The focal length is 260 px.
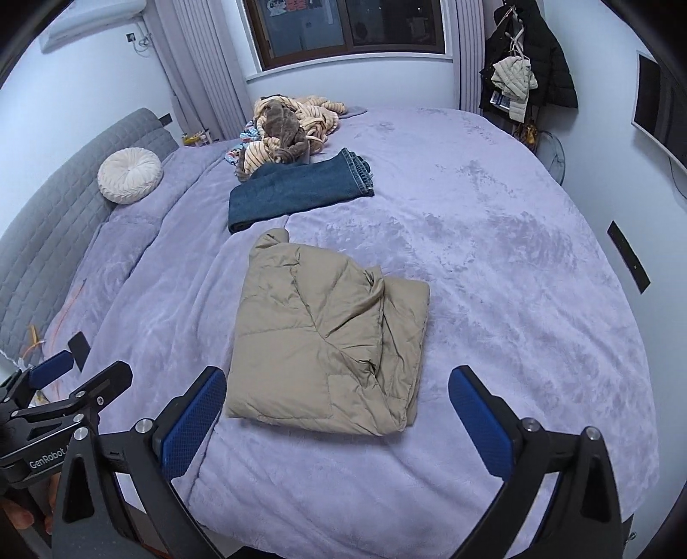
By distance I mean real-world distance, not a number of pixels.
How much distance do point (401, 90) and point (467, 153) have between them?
1.098m

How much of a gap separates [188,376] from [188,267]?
0.314 metres

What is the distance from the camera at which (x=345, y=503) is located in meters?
0.281

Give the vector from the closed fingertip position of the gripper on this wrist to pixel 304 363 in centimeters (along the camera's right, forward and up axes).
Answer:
(-4.2, 19.9, -5.3)

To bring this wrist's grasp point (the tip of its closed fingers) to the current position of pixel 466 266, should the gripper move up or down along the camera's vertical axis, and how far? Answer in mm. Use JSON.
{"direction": "up", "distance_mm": 90}

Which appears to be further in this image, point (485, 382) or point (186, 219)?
point (186, 219)

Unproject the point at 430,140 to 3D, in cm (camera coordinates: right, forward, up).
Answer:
(37.5, 88.7, 61.0)

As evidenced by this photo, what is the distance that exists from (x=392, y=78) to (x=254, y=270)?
1.786 metres

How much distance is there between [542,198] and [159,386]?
1.100 m

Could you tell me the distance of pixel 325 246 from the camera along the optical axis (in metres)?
0.604

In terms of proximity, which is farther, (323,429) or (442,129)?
(442,129)

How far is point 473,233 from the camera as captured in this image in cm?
54.2

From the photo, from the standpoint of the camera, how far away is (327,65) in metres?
1.333

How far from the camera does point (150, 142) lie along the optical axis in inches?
44.55

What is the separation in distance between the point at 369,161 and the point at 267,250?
1.857ft

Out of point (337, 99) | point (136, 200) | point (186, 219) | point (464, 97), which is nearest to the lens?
point (186, 219)

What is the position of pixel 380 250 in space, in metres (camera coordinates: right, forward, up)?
(0.094, 0.558, 0.092)

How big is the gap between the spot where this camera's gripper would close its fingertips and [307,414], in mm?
205

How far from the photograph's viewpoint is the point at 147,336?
0.497m

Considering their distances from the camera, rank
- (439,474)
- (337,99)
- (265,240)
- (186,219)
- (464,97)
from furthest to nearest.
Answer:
(337,99)
(464,97)
(186,219)
(265,240)
(439,474)

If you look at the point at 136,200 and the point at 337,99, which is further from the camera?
the point at 337,99

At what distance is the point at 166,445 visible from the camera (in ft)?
0.201

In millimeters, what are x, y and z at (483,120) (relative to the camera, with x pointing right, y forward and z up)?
(758, 993, 889)

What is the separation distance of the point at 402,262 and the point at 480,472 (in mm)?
412

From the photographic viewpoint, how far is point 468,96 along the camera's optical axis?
1.252 meters

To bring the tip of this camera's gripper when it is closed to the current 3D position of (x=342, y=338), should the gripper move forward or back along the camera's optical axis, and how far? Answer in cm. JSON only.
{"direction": "forward", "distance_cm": 21.3}

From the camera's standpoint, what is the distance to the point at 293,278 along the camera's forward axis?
1.341ft
